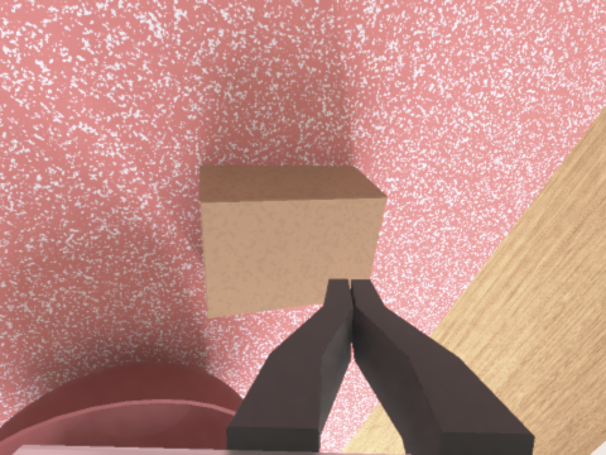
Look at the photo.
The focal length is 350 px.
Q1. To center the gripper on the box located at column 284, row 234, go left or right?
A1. Left

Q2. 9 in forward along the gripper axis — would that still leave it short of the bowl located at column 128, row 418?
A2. No

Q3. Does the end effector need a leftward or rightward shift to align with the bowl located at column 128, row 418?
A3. Left

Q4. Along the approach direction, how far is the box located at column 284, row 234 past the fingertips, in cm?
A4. About 3 cm

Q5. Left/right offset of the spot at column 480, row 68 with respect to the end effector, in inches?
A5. Right 4 in

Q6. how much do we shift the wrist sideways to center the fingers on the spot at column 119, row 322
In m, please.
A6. Left 0.15 m

